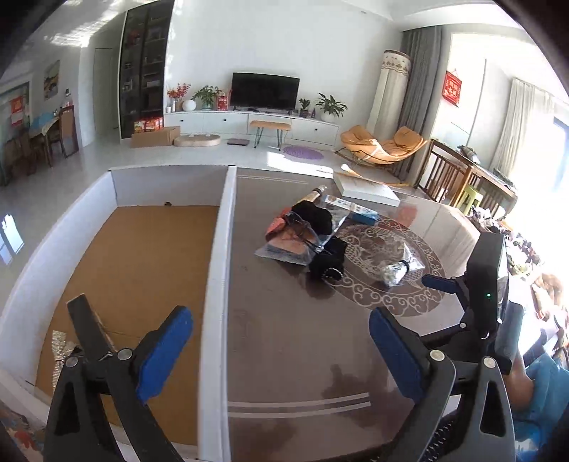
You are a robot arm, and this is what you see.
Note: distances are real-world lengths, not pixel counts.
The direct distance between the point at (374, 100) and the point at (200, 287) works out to 3.23 m.
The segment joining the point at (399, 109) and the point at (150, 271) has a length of 3.24 m.
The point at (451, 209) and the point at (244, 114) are 2.62 m apart.
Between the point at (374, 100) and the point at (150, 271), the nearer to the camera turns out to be the point at (150, 271).
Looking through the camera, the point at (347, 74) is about 2.22 m away.
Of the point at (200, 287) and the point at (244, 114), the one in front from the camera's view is the point at (200, 287).
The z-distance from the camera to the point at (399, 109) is 2.20 m.
